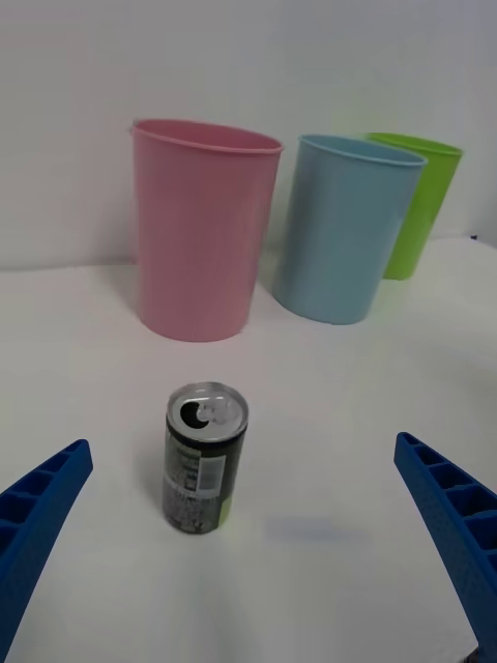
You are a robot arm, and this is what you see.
Q: When the light blue bin at (346, 212) is dragged toward the photo's centre, which side of it trails, left or right?
[A] right [B] left
A: [A] right
Q: If the light blue bin at (346, 212) swapped spots with whatever lies at the centre of the frame, would the light blue bin at (346, 212) head left or right?
[A] left [B] right
A: [A] left
